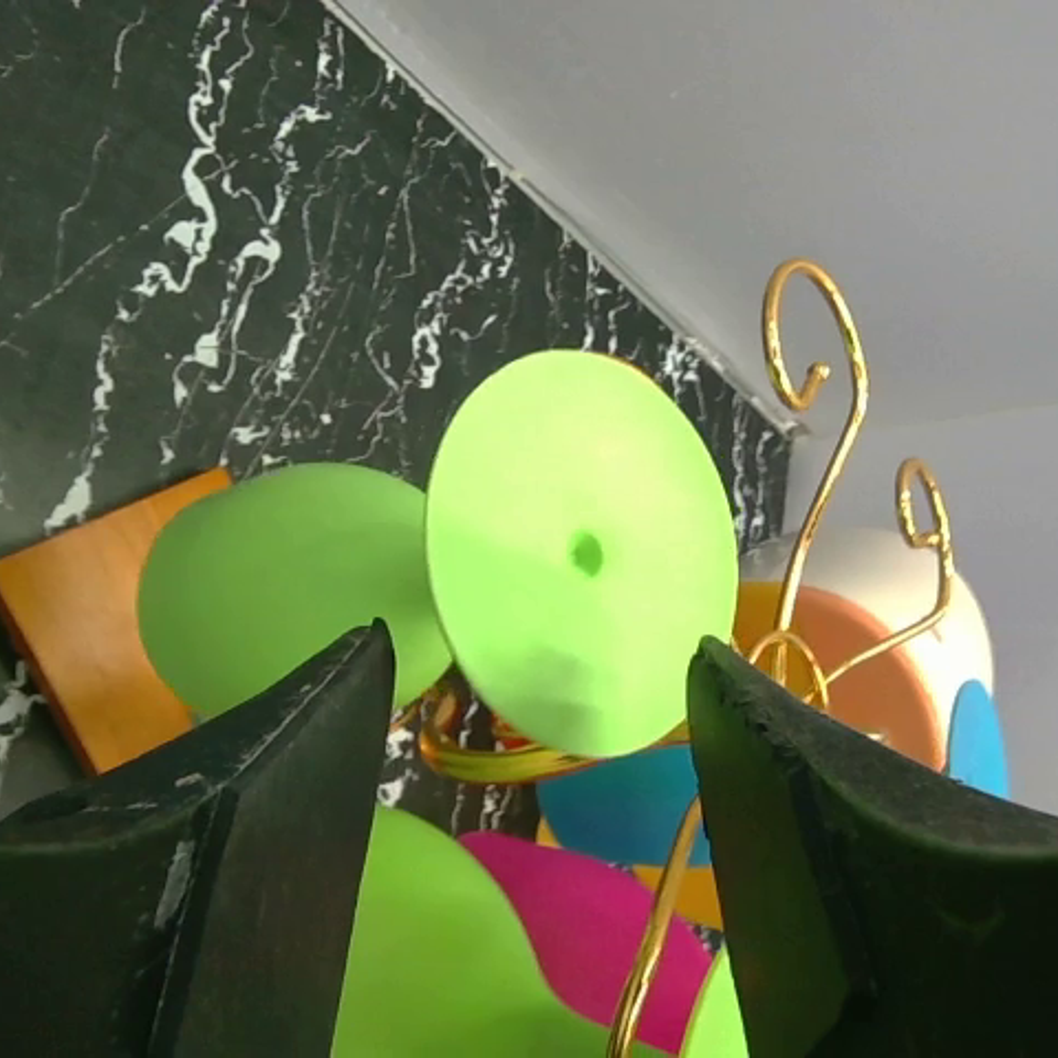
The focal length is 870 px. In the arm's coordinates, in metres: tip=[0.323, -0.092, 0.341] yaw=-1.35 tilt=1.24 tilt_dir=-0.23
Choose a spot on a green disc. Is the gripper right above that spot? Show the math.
Green disc: pixel (578, 523)
Spot straight below the gripper: (535, 644)
Error right in the image ≈ 0.006 m
Error up in the image ≈ 0.021 m
Image right, in the arm's axes = (cos(yaw), sin(yaw)) = (cos(-1.35), sin(-1.35)) = (0.219, -0.976)
Image up, in the arm's axes = (-sin(yaw), cos(yaw)) = (0.976, 0.219)
Move = error right · image right + error up · image up = 0.006 · (0.219, -0.976) + 0.021 · (0.976, 0.219) = (0.022, -0.001) m
New position = tip + move = (0.323, -0.092) + (0.022, -0.001) = (0.345, -0.093) m
Distance to move = √(0.022² + (-0.001)²) = 0.022 m
Lined up (within 0.02 m)? 0.022 ≥ 0.02, so no
